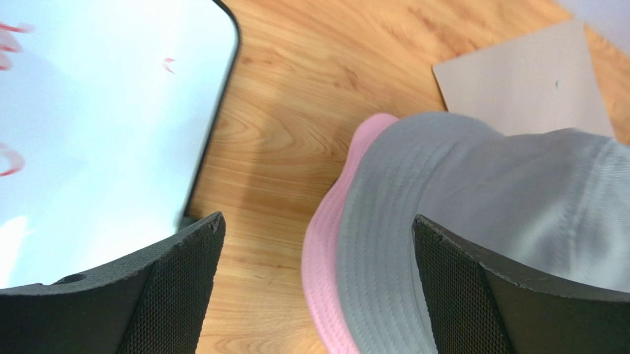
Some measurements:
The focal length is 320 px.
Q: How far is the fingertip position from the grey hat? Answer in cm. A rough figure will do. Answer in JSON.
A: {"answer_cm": 11}
